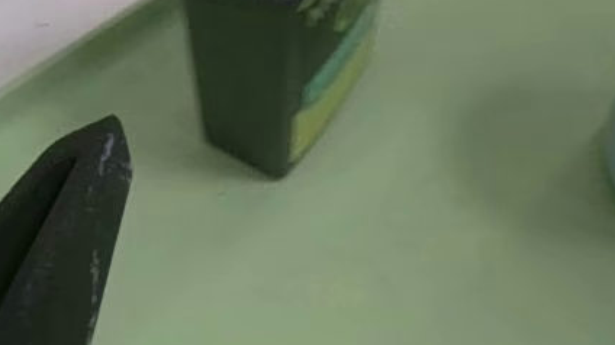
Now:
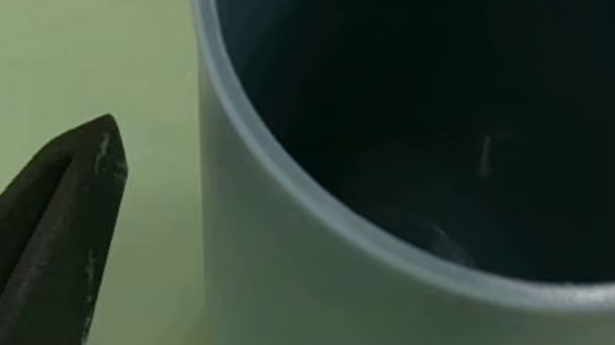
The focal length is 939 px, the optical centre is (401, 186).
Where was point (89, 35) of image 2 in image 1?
out of view
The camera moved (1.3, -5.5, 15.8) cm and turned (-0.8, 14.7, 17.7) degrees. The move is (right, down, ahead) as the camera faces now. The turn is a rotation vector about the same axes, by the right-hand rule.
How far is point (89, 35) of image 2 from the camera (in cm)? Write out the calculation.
Match in image 1: out of view, so can't triangulate
Depth by eye ≈ 21.3 cm
